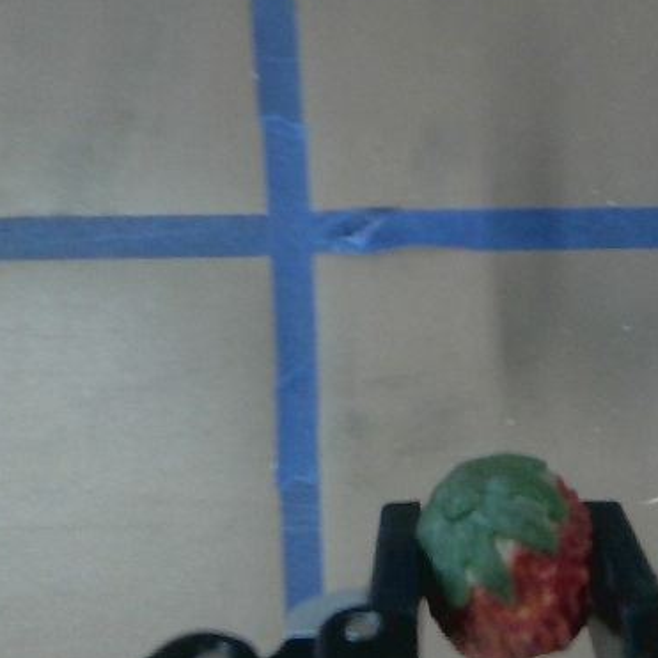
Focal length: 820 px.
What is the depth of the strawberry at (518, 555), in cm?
13.2
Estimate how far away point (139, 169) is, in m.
0.19
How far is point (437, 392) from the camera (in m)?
0.20
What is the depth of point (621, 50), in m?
0.19
